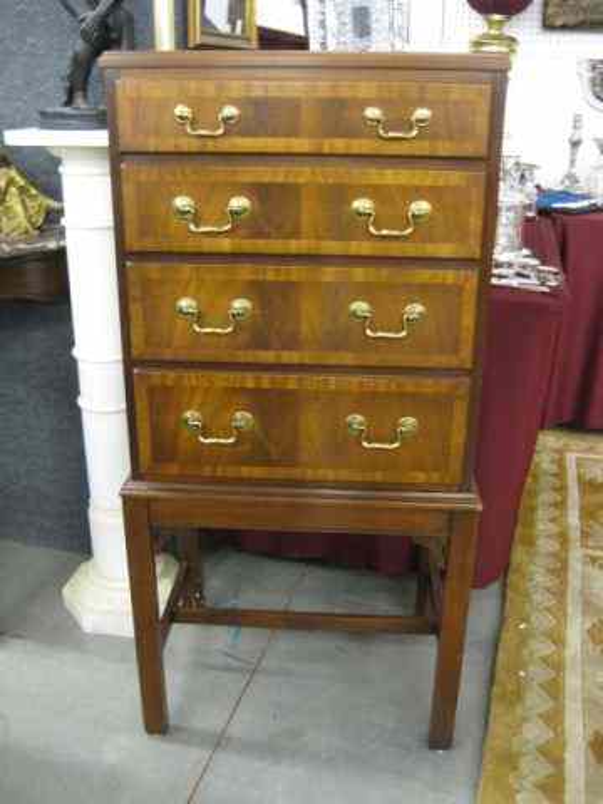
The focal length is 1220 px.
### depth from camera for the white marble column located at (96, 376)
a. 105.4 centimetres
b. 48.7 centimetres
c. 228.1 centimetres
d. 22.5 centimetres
c. 228.1 centimetres

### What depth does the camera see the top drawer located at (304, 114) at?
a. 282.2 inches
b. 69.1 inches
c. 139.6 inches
b. 69.1 inches

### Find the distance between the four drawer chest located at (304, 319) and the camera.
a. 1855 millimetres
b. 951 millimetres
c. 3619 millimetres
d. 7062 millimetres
a. 1855 millimetres

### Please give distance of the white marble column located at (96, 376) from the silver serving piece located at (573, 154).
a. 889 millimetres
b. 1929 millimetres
b. 1929 millimetres

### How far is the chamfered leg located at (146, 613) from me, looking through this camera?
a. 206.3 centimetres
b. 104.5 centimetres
a. 206.3 centimetres

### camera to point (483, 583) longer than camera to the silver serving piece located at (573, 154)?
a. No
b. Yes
a. No

